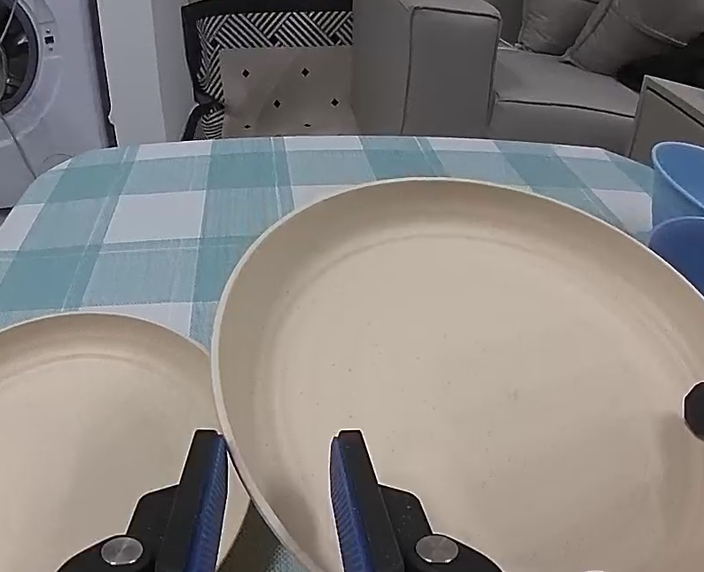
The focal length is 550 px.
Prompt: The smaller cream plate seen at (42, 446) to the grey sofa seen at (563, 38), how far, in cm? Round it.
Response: 158

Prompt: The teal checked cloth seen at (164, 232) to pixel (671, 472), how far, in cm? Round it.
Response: 37

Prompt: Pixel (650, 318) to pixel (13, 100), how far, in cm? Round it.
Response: 135

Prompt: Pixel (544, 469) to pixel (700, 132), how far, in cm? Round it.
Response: 80

